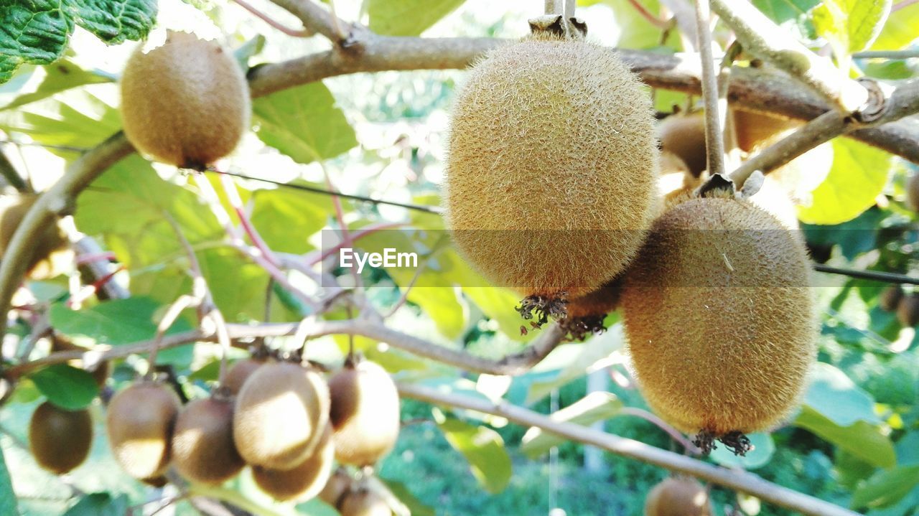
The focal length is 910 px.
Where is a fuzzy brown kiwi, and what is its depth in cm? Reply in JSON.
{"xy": [550, 170], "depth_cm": 20.5}
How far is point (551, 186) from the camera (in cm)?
20.4
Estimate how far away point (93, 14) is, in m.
0.206
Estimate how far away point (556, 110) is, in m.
0.209
